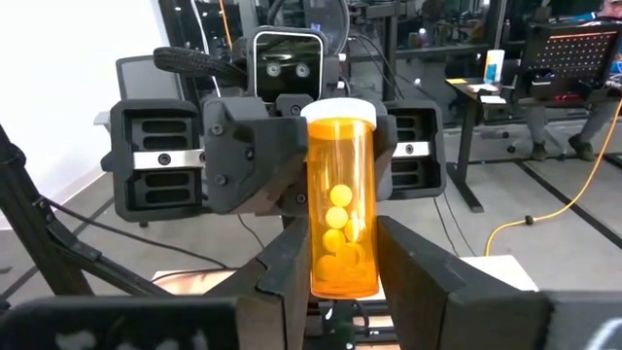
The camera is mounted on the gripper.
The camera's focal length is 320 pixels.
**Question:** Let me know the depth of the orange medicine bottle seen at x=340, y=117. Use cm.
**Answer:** 10.6 cm

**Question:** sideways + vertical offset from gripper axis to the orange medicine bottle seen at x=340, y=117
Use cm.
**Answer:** 0.3 cm left, 3.7 cm up

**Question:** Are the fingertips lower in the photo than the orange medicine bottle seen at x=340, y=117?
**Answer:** yes

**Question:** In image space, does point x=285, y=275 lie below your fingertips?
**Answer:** yes

